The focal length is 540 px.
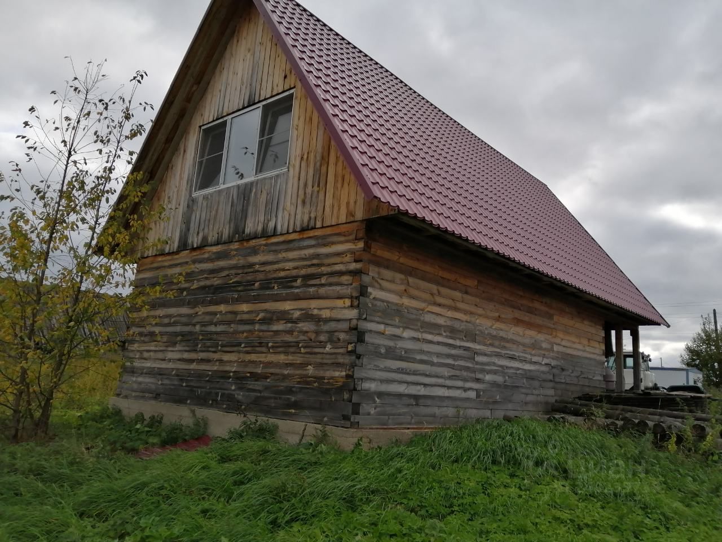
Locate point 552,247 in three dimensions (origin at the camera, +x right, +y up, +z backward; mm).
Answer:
(4004, 489, -11273)

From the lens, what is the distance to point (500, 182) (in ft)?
41.4

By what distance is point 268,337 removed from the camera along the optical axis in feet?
25.6

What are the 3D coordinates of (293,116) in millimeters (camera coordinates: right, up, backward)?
(-1052, 2396, -8344)

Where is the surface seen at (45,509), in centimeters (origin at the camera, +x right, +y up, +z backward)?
(-270, -204, -462)

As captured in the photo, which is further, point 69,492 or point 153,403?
point 153,403

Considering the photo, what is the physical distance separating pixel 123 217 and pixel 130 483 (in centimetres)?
658

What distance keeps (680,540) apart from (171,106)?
1014 centimetres

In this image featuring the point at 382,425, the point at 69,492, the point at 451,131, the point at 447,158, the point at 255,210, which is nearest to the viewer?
the point at 69,492

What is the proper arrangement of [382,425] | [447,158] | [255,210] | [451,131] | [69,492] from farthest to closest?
[451,131] > [447,158] > [255,210] > [382,425] > [69,492]

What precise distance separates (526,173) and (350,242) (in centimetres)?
1158

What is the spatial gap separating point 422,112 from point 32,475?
956cm

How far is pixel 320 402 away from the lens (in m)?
6.91

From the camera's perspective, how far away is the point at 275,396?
7.47 m

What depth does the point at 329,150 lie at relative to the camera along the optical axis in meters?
7.59

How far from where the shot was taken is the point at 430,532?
14.3ft

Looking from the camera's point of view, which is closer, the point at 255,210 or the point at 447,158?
the point at 255,210

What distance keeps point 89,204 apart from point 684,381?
46.6m

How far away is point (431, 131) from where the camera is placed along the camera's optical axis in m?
10.9

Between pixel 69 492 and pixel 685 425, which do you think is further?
pixel 685 425

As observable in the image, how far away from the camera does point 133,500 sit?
15.8 feet

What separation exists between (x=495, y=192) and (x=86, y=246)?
7.75 meters

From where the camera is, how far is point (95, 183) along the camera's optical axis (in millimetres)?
7902
